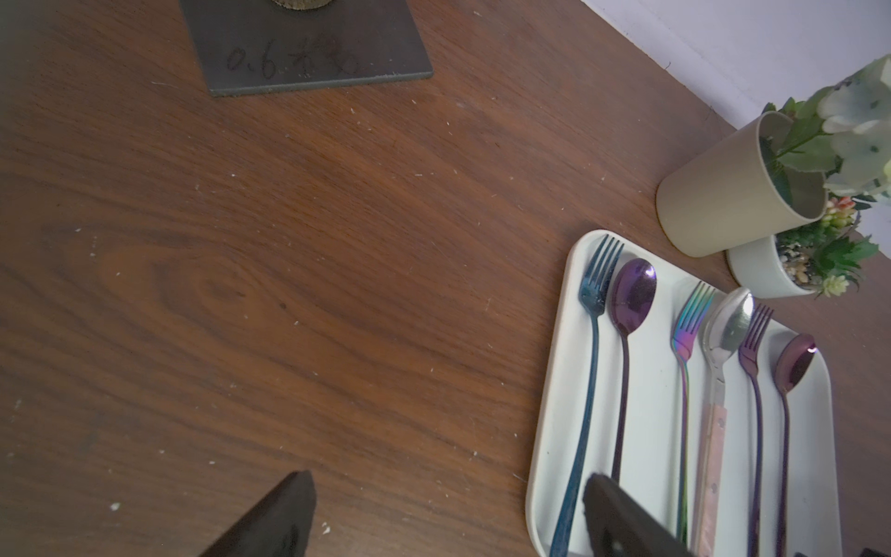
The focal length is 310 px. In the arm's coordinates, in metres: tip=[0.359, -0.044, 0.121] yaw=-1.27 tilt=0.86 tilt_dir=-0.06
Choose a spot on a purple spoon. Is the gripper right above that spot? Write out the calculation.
Purple spoon: pixel (625, 329)
Going straight down, the gripper lands at: (380, 442)
Error right in the image ~ 0.188 m
Error up in the image ~ 0.073 m
Image right, in the arm's axes = (cos(yaw), sin(yaw)) = (cos(-1.27), sin(-1.27)) = (0.296, -0.955)
Image up, in the arm's axes = (-sin(yaw), cos(yaw)) = (0.955, 0.296)
Move = error right * image right + error up * image up = 0.188 * (0.296, -0.955) + 0.073 * (0.955, 0.296) = (0.125, -0.158) m
Target = tip + move = (0.359, -0.044) + (0.125, -0.158) = (0.484, -0.202) m
Distance to move = sqrt(0.125**2 + (-0.158)**2) = 0.201 m
Lined up (within 0.02 m)? 0.201 >= 0.02, so no
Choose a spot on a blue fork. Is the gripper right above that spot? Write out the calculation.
Blue fork: pixel (595, 299)
Going straight down, the gripper lands at: (380, 442)
Error right in the image ~ 0.162 m
Error up in the image ~ 0.093 m
Image right, in the arm's axes = (cos(yaw), sin(yaw)) = (cos(-1.27), sin(-1.27)) = (0.296, -0.955)
Image up, in the arm's axes = (-sin(yaw), cos(yaw)) = (0.955, 0.296)
Move = error right * image right + error up * image up = 0.162 * (0.296, -0.955) + 0.093 * (0.955, 0.296) = (0.137, -0.127) m
Target = tip + move = (0.359, -0.044) + (0.137, -0.127) = (0.496, -0.171) m
Distance to move = sqrt(0.137**2 + (-0.127)**2) = 0.187 m
Lined up (within 0.02 m)? 0.187 >= 0.02, so no
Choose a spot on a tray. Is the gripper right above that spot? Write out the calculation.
Tray: pixel (545, 433)
Going straight down, the gripper lands at: (380, 442)
Error right in the image ~ 0.110 m
Error up in the image ~ 0.001 m
Image right, in the arm's axes = (cos(yaw), sin(yaw)) = (cos(-1.27), sin(-1.27)) = (0.296, -0.955)
Image up, in the arm's axes = (-sin(yaw), cos(yaw)) = (0.955, 0.296)
Move = error right * image right + error up * image up = 0.110 * (0.296, -0.955) + 0.001 * (0.955, 0.296) = (0.034, -0.105) m
Target = tip + move = (0.359, -0.044) + (0.034, -0.105) = (0.393, -0.149) m
Distance to move = sqrt(0.034**2 + (-0.105)**2) = 0.110 m
Lined up (within 0.02 m)? 0.110 >= 0.02, so no
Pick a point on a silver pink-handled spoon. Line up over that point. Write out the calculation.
Silver pink-handled spoon: pixel (718, 365)
Going straight down, the gripper lands at: (380, 442)
Error right in the image ~ 0.292 m
Error up in the image ~ 0.049 m
Image right, in the arm's axes = (cos(yaw), sin(yaw)) = (cos(-1.27), sin(-1.27)) = (0.296, -0.955)
Image up, in the arm's axes = (-sin(yaw), cos(yaw)) = (0.955, 0.296)
Move = error right * image right + error up * image up = 0.292 * (0.296, -0.955) + 0.049 * (0.955, 0.296) = (0.133, -0.264) m
Target = tip + move = (0.359, -0.044) + (0.133, -0.264) = (0.492, -0.308) m
Distance to move = sqrt(0.133**2 + (-0.264)**2) = 0.296 m
Lined up before the move (within 0.02 m)? 0.296 >= 0.02, so no
